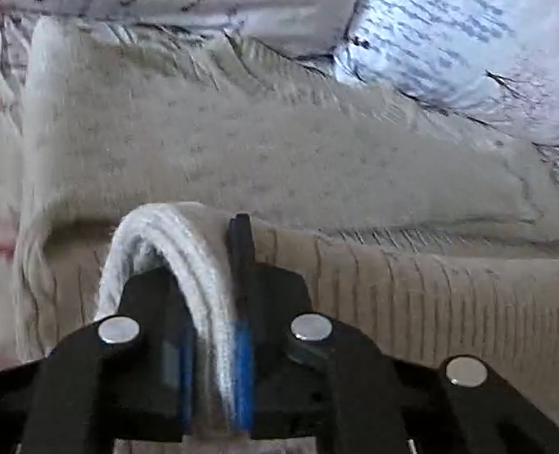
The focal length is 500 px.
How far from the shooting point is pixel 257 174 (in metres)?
0.309

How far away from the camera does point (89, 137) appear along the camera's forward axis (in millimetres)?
257

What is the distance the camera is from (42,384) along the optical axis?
0.219 feet

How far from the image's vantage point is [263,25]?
39.2cm

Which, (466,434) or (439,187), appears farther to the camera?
(439,187)

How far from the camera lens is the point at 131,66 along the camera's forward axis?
0.310 metres

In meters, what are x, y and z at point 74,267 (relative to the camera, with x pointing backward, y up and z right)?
(-0.207, -0.021, -0.088)

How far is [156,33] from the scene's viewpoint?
1.228ft

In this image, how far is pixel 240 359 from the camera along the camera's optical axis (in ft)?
0.271

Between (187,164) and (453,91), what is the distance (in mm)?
330

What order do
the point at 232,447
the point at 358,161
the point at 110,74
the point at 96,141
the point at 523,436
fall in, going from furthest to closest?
1. the point at 358,161
2. the point at 110,74
3. the point at 96,141
4. the point at 232,447
5. the point at 523,436

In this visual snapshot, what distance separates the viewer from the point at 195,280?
0.093 metres

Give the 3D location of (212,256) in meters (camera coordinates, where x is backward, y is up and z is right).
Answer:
(-0.096, -0.006, -0.013)

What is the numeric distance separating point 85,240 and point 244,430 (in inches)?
6.59

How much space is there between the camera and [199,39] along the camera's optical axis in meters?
0.383

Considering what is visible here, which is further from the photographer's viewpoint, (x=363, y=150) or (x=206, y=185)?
(x=363, y=150)

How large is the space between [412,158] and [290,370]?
363mm

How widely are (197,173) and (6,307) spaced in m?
0.136

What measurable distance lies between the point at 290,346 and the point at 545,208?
18.19 inches

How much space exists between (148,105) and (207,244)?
0.226 metres

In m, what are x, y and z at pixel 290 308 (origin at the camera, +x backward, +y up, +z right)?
(-0.092, -0.015, 0.002)

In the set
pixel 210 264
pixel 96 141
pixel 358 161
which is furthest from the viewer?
pixel 358 161
